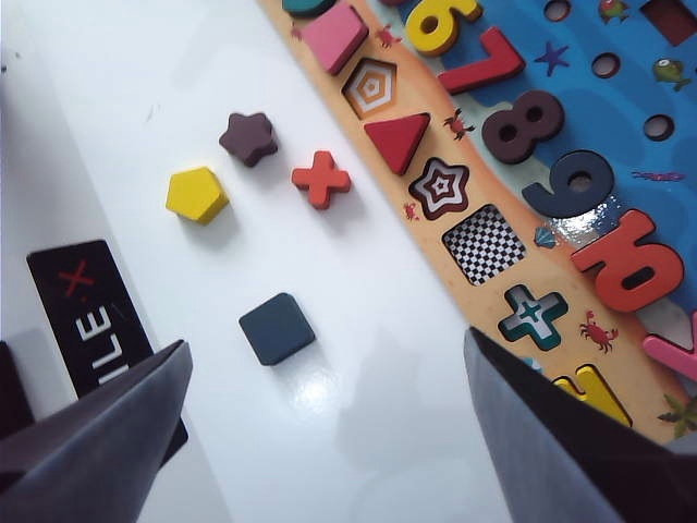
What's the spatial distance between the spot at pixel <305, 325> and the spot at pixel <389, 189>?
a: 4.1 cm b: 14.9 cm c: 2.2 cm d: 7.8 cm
d
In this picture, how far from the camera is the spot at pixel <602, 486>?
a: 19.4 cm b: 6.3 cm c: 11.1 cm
b
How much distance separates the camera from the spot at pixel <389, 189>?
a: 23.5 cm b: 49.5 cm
a
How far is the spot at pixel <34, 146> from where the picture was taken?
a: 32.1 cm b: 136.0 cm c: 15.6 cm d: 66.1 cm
a
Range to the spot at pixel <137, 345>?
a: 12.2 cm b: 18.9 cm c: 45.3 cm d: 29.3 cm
d
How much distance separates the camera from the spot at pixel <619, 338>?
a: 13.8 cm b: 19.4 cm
b
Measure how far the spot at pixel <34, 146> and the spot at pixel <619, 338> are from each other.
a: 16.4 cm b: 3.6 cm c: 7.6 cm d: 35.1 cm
d
